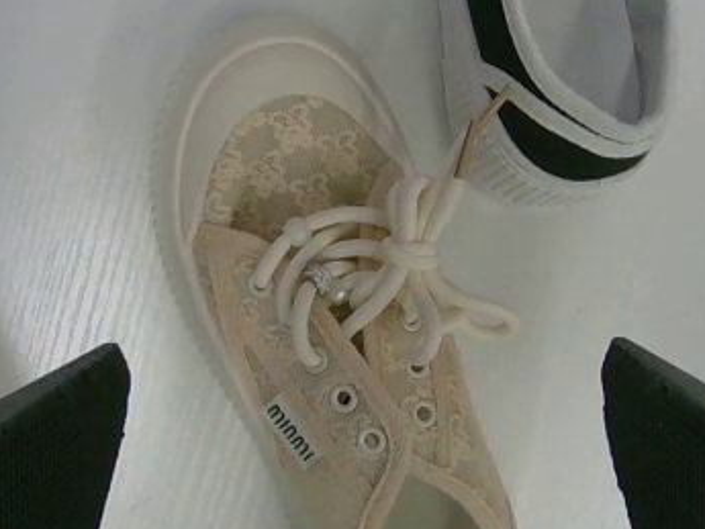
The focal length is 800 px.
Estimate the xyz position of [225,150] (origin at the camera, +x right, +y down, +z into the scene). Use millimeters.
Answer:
(-42, -38, 266)

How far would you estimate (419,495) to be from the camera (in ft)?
0.868

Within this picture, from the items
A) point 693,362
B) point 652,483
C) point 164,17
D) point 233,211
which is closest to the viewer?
point 652,483

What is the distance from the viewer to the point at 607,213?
13.55 inches

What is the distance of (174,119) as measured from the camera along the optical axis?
0.953ft

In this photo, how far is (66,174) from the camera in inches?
11.99

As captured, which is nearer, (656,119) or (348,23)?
(656,119)

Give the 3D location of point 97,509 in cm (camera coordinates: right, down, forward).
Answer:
(-4.2, 4.0, 13.1)

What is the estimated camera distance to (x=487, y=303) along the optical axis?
0.837 ft

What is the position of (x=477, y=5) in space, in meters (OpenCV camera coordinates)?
(0.042, -0.087, 0.266)

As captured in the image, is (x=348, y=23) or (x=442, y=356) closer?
(x=442, y=356)

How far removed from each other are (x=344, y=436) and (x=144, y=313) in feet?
0.338

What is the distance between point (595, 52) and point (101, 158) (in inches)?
8.04

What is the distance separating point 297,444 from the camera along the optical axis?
261 mm

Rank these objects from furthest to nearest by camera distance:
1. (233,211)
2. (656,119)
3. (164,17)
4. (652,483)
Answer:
1. (164,17)
2. (233,211)
3. (656,119)
4. (652,483)

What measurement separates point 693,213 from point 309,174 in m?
0.182

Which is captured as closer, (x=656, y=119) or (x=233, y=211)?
(x=656, y=119)

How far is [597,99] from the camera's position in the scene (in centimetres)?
32.8

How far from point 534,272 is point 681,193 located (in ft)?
0.253

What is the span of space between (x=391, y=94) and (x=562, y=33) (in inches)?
3.01

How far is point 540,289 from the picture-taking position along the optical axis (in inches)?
13.40

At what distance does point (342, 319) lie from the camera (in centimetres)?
26.5

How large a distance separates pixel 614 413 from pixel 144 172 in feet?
0.723
